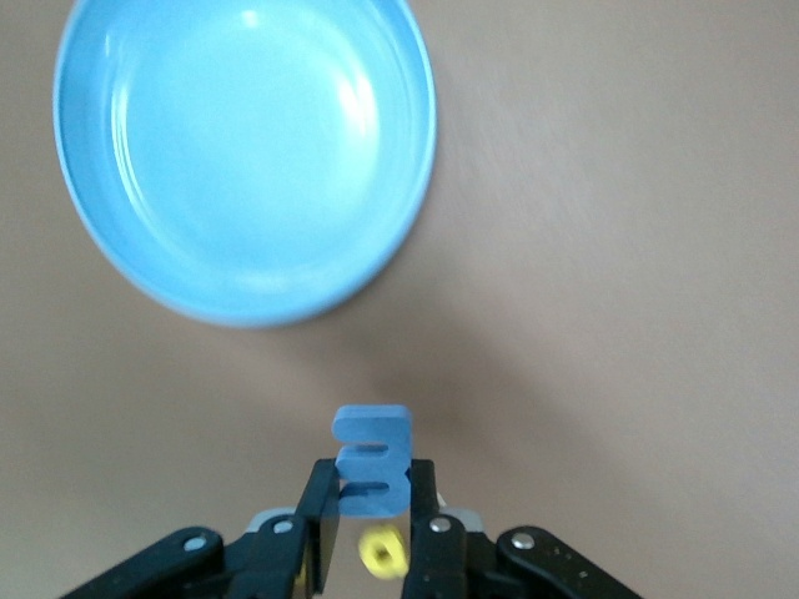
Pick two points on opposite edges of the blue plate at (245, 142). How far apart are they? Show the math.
Actual span ≈ 19.0 cm
Opposite edges: (61, 162), (431, 162)
Apparent span = 431 - 61 = 370 px
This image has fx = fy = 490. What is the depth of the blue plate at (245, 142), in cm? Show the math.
Depth = focal length × actual span / apparent span = 490 × 19.0 / 370 = 25.2 cm
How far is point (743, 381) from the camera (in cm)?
24.9
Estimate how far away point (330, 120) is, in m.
0.246
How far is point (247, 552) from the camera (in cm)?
10.8
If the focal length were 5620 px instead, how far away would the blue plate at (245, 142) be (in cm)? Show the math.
Depth = focal length × actual span / apparent span = 5620 × 19.0 / 370 = 288.6 cm
